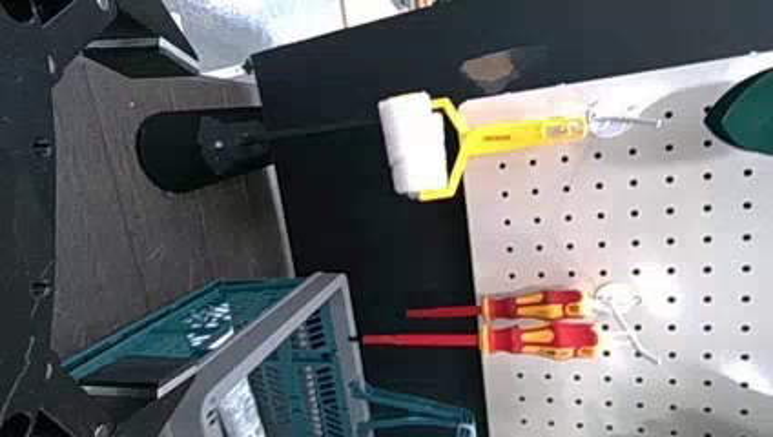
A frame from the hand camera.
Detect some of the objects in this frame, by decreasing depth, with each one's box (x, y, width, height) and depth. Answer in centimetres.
- teal plastic crate: [64, 279, 292, 158]; 42.7 cm
- white pegboard hook: [594, 282, 68, 84]; 38.7 cm
- red yellow screwdriver: [407, 290, 184, 30]; 37.7 cm
- white pegboard: [465, 53, 308, 384]; 36.0 cm
- white pegboard hook: [587, 98, 77, 40]; 35.2 cm
- red yellow screwdriver: [363, 322, 237, 39]; 32.9 cm
- yellow paint roller: [379, 93, 210, 109]; 32.2 cm
- dark green object: [706, 69, 67, 86]; 24.9 cm

